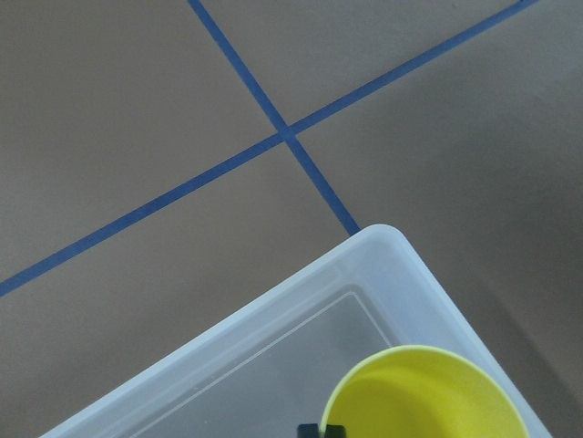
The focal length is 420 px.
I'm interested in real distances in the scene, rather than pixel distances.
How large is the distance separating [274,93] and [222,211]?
0.373ft

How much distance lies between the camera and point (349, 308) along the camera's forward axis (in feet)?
0.99

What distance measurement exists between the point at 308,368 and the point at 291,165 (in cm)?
15.4

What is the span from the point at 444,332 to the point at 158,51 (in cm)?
32.3

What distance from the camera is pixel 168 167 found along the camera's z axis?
13.28 inches

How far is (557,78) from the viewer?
14.56 inches

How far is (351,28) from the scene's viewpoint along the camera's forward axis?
0.38 m

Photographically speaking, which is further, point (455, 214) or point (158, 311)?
point (455, 214)

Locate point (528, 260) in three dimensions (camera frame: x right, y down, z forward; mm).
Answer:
(178, 29, 317)

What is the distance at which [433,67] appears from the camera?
37.2cm

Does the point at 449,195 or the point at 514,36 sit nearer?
the point at 449,195

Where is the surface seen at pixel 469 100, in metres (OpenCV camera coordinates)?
(0.152, -0.103, 0.361)

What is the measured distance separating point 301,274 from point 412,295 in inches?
2.88

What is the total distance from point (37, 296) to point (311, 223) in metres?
0.21

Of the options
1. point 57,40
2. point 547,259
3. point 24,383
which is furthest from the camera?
point 57,40

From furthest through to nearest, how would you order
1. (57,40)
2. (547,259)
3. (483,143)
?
(57,40)
(483,143)
(547,259)

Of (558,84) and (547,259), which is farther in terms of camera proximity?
(558,84)

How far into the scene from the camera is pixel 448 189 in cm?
33.5

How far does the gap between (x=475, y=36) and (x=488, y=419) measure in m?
0.33

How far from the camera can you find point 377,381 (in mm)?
232

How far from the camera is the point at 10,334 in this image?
0.967 feet

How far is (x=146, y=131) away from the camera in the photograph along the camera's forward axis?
1.139 feet

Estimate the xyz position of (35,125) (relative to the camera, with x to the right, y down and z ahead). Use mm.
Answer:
(-211, -79, 348)
